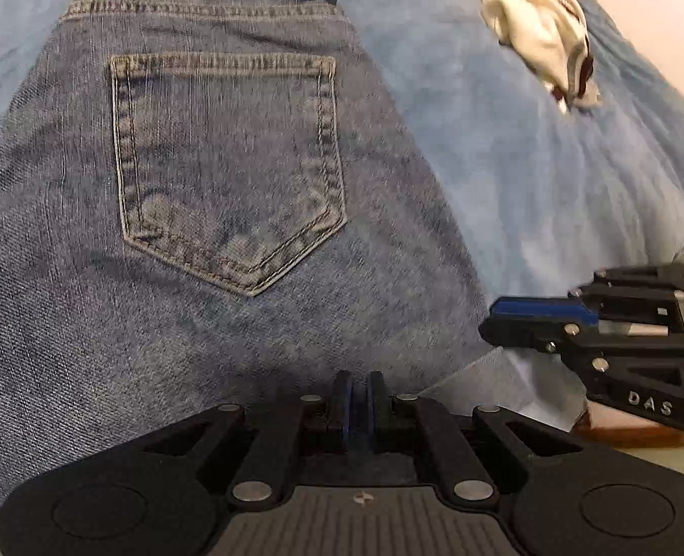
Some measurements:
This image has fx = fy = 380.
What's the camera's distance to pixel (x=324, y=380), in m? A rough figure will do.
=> I'd estimate 0.15 m.
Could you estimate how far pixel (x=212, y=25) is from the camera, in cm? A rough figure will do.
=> Around 16 cm.
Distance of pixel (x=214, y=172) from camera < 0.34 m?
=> Yes
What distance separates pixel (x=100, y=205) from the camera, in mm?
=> Close to 128 mm.
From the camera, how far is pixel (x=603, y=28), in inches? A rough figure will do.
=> Its depth is about 20 in.
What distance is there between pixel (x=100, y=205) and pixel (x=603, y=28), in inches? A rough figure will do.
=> My estimate is 34 in.
